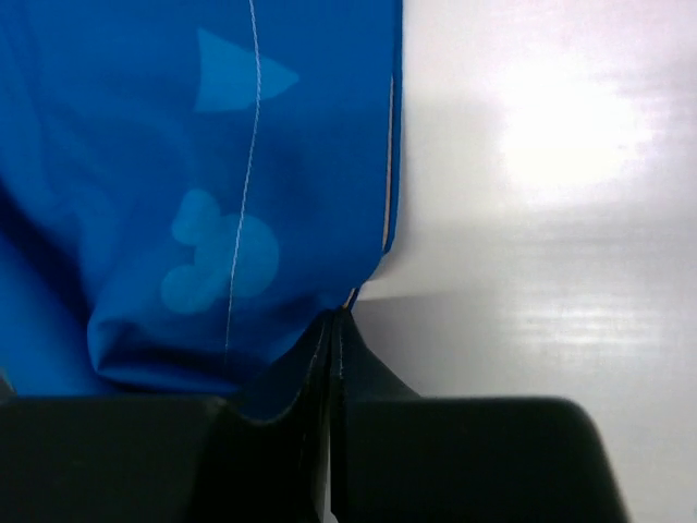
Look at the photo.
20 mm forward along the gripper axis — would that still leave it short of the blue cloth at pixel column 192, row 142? Yes
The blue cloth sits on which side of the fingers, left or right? left
